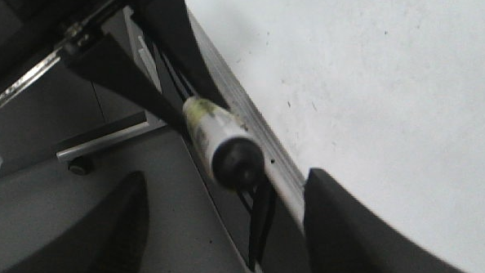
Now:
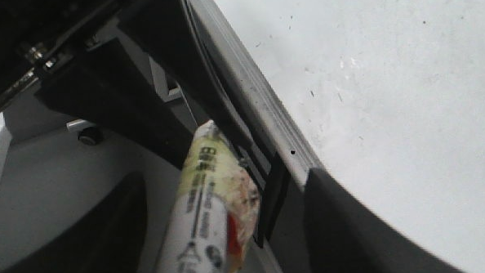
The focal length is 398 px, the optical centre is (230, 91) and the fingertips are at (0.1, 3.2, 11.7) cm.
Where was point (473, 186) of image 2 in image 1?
[436, 182]
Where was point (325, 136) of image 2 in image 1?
[301, 144]
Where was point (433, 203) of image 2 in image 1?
[401, 201]
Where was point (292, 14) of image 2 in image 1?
[269, 30]
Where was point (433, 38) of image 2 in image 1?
[394, 47]
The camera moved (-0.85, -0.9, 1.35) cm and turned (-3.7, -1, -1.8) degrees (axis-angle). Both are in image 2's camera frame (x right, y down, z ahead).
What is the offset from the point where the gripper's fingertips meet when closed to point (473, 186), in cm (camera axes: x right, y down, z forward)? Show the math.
In image 1: (436, 182)
Lens distortion: small
Without the rotation = (436, 182) rotated by (3.7, 1, 1.8) degrees = (440, 162)
Shift in x = 440 - 473 = -33 px
Pixels from centre = 440 - 230 = 210 px
Depth = (focal length * move right - pixels from centre * move ahead) / shift = (398 * (-0.85) - 210 * 1.35) / (-33) = (-338.3 - 283.5) / (-33) = -621.8 / (-33) = 18.8 cm
Right of the camera = (x - centre x) * depth / focal length = (473 - 230) * 18.8 / 398 = 11.5 cm
Down from the camera = (y - centre y) * depth / focal length = (186 - 91) * 18.8 / 398 = 4.5 cm
From the fingertips = (right, down, depth) - fingertips = (11.5, 4.5, 18.8) - (0.1, 3.2, 11.7) = (11.4, 1.3, 7.1) cm
Between the fingers? no
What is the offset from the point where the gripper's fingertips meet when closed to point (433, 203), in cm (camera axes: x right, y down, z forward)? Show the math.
In image 1: (401, 201)
Lens distortion: small
Without the rotation = (401, 201) rotated by (3.7, 1, 1.8) degrees = (403, 180)
Shift in x = 403 - 433 = -30 px
Pixels from centre = 403 - 230 = 173 px
Depth = (focal length * move right - pixels from centre * move ahead) / shift = (398 * (-0.85) - 173 * 1.35) / (-30) = (-338.3 - 233.55) / (-30) = -571.85 / (-30) = 19.1 cm
Right of the camera ≈ 9.6 cm
Down from the camera ≈ 5.3 cm
From the fingertips = (right, down, depth) - fingertips = (9.6, 5.3, 19.1) - (0.1, 3.2, 11.7) = (9.5, 2.1, 7.4) cm
Between the fingers? no
